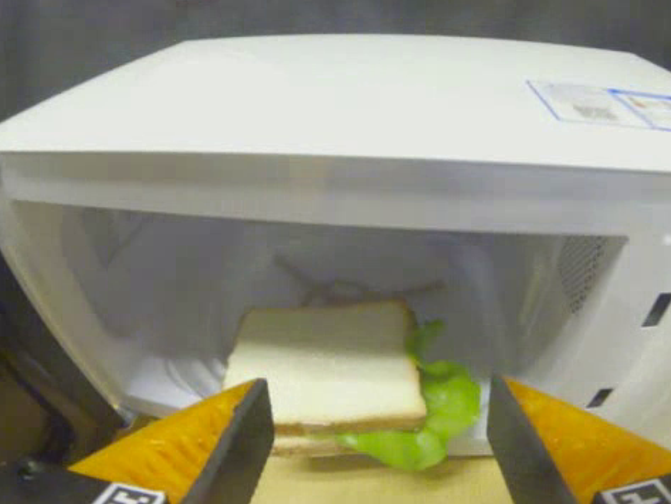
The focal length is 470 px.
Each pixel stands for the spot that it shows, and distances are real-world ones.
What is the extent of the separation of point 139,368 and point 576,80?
1.145 ft

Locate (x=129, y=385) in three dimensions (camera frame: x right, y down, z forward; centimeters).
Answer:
(-14.3, 10.7, 27.8)

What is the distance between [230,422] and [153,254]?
251 millimetres

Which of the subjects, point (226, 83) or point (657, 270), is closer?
point (657, 270)

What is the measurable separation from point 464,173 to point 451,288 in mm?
240

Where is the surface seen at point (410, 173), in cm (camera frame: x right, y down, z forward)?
(2.2, -2.6, 13.3)

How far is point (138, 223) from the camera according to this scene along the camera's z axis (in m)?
0.324

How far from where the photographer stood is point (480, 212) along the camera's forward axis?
13.7 cm

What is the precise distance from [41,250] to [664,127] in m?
0.298

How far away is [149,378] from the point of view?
0.290 metres

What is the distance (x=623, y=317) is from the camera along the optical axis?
0.161m

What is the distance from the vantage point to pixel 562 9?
0.365 metres

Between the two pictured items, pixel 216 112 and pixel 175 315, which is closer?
pixel 216 112

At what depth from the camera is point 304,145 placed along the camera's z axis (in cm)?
13.7

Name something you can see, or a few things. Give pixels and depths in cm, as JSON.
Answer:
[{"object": "microwave oven", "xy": [451, 146], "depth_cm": 13.3}]

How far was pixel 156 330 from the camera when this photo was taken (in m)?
0.315

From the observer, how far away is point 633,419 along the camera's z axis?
183mm

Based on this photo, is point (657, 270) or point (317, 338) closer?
point (657, 270)
